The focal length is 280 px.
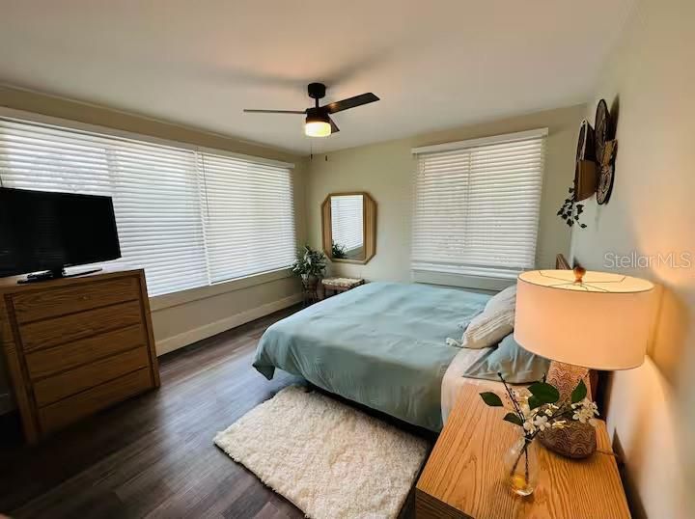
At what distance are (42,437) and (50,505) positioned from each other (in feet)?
2.13

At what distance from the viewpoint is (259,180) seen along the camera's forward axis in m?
3.99

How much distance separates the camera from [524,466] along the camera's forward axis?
854 millimetres

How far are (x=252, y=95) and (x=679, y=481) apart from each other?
295cm

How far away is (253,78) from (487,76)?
1.74 meters

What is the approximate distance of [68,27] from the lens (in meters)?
1.49

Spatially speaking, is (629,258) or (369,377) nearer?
(629,258)

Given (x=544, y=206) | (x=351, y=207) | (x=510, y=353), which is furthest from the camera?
(x=351, y=207)

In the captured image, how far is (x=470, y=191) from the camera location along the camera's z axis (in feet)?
11.0

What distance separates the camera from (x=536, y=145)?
9.62ft

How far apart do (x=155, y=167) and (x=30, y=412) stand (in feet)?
7.32

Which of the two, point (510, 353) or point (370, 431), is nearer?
point (510, 353)

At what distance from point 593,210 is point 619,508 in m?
1.82

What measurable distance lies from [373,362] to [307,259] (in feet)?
9.45

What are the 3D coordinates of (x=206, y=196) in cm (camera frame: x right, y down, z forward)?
(-169, -76, 339)

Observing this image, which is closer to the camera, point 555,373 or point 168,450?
point 555,373

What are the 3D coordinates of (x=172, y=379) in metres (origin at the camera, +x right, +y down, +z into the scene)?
(-1.59, 1.09, 2.56)

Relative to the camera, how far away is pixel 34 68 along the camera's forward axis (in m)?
1.87

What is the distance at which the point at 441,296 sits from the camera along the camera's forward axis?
292 cm

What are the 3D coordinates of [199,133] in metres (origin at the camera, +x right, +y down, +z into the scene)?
(-1.71, -1.45, 3.26)

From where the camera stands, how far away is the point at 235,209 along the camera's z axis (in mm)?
3729

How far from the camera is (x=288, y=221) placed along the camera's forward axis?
4496mm

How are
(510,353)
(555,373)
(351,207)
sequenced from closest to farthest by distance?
(555,373)
(510,353)
(351,207)
